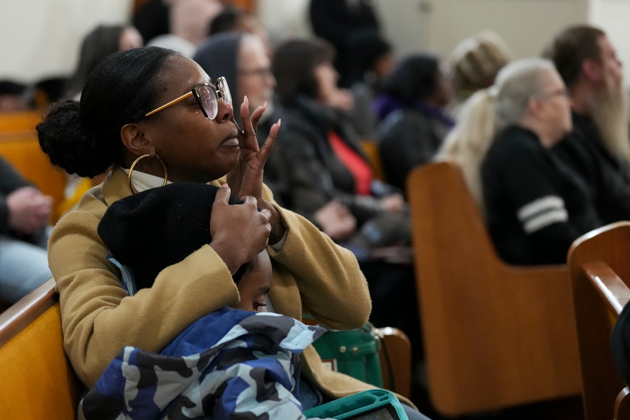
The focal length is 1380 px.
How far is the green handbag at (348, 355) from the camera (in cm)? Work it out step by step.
Opposite edges: (312, 345), (378, 345)
Real size ~ 15.5 cm
Size in the image = 378 - 312 = 66 px
Depth = focal length * real size / size in the image = 1380 * 15.5 / 66 = 324.1 cm
